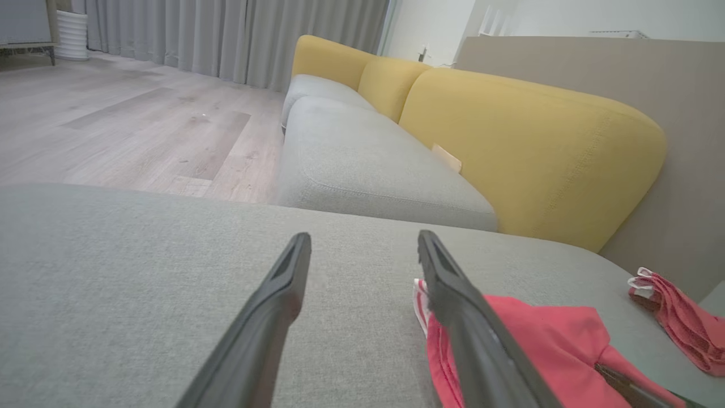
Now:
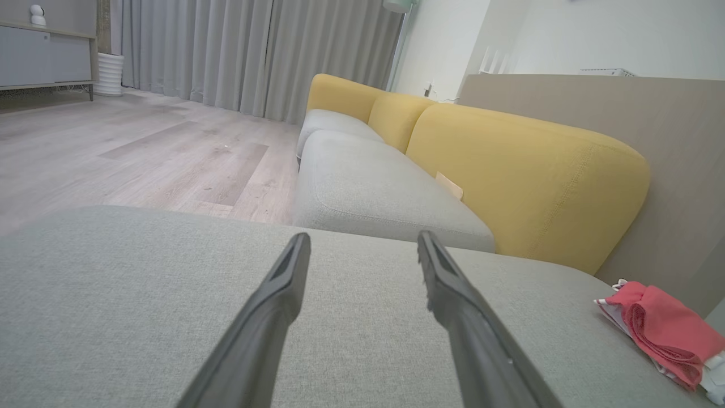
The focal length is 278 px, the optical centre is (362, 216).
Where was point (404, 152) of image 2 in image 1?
[397, 121]
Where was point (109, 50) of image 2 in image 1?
[69, 7]
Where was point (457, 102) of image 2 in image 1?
[455, 67]
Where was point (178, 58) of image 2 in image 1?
[149, 16]
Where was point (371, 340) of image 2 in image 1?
[374, 358]
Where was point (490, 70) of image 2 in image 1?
[491, 32]
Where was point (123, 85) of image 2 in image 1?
[89, 48]
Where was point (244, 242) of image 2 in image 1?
[211, 228]
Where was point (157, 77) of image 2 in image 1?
[126, 39]
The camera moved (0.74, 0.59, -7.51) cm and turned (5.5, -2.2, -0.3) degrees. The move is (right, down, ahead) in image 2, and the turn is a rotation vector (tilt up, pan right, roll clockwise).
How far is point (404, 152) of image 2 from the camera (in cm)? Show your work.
Match in image 1: (397, 121)
Lens distortion: small
Without the rotation = (397, 121) rotated by (-5.5, 2.2, 0.3) degrees = (407, 150)
Disparity in x = 407 - 404 = 3 px, too small to triangulate
Estimated depth ≈ 178.0 cm
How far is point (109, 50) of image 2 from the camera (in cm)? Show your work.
Match in image 1: (69, 7)
Lens distortion: too large to triangulate
Estimated depth ≈ 239.9 cm
